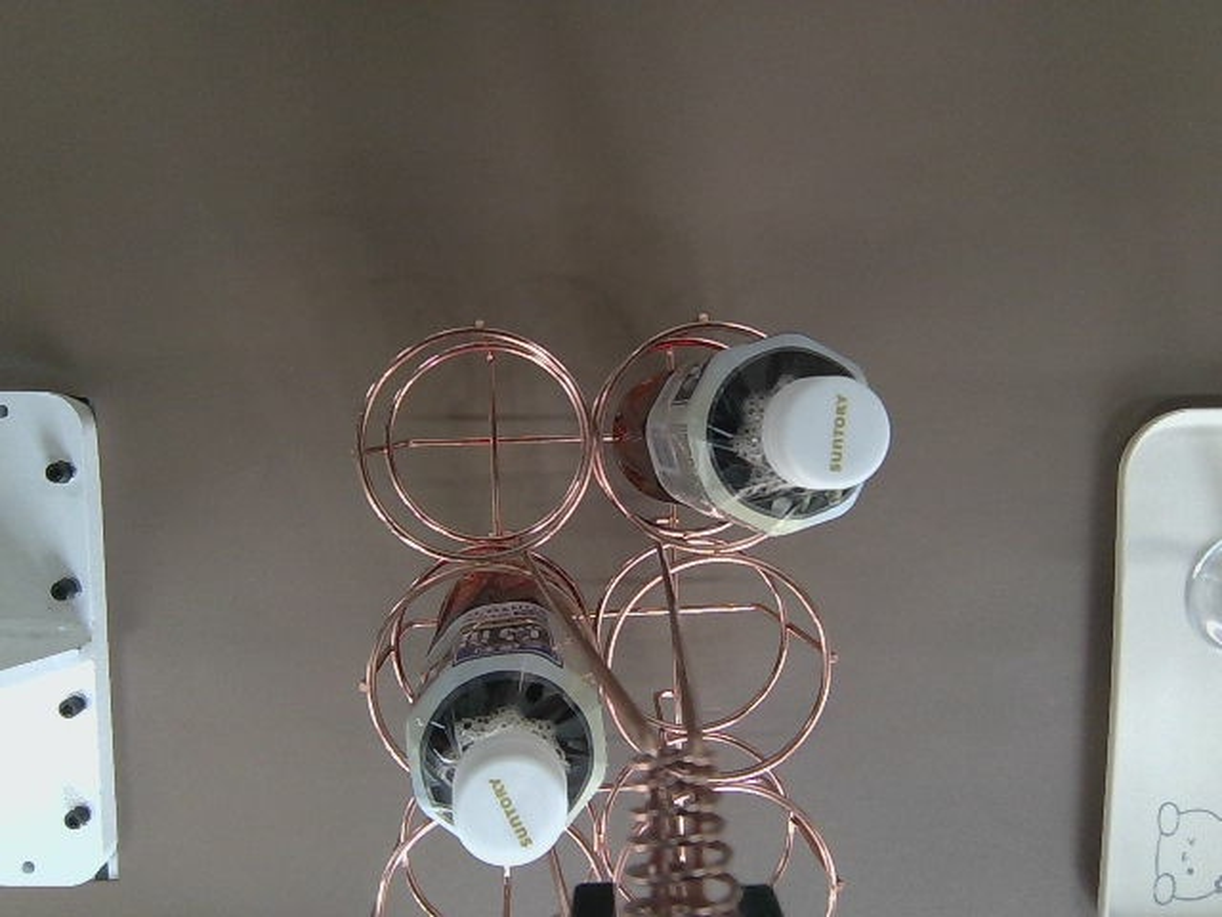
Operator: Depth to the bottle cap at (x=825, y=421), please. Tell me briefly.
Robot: Looking through the camera, the bottle cap at (x=825, y=421) is about 23.4 cm away.
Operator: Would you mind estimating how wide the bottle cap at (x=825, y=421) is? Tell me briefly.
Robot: The bottle cap at (x=825, y=421) is roughly 3.3 cm across.
